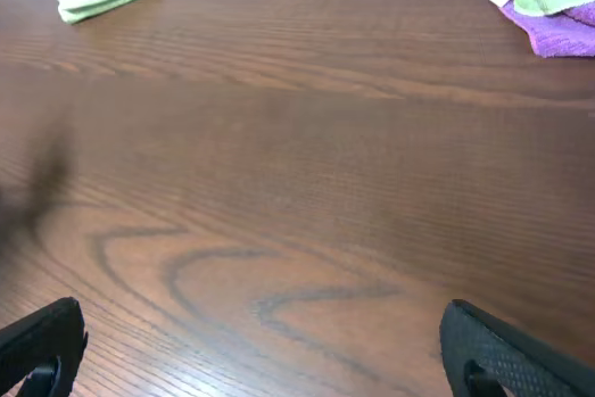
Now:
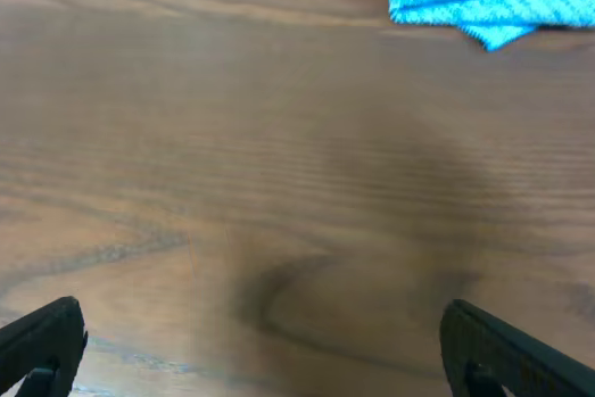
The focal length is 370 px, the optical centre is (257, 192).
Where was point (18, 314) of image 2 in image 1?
[281, 324]
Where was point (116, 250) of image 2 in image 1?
[346, 291]
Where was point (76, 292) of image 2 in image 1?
[319, 316]
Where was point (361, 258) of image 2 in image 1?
[551, 332]
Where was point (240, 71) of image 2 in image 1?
[443, 151]
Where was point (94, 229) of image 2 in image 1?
[330, 272]
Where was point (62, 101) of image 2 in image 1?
[301, 170]
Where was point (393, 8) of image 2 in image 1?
out of view
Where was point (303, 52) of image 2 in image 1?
[503, 135]
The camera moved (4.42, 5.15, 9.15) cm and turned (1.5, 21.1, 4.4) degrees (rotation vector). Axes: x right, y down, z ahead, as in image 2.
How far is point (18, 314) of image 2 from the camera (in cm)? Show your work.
Same point in image 1: (281, 324)
Lens distortion: small
Corrected for the turn = (281, 324) rotated by (-1.5, -21.1, -4.4) degrees = (152, 344)
Disparity in x = 152 - 18 = 134 px
Pixels from centre = 152 - 257 = -105 px
Depth = (focal length × move right - pixels from centre × move ahead) / disparity = (370 × 4.42 - (-105) × 9.15) / 134 = (1635.4 - (-960.75)) / 134 = 2596.15 / 134 = 19.4 cm
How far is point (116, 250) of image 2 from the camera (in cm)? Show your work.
Same point in image 1: (346, 291)
Lens distortion: small
Corrected for the turn = (346, 291) rotated by (-1.5, -21.1, -4.4) degrees = (216, 297)
Disparity in x = 216 - 116 = 100 px
Pixels from centre = 216 - 257 = -41 px
Depth = (focal length × move right - pixels from centre × move ahead) / disparity = (370 × 4.42 - (-41) × 9.15) / 100 = (1635.4 - (-375.15)) / 100 = 2010.55 / 100 = 20.1 cm
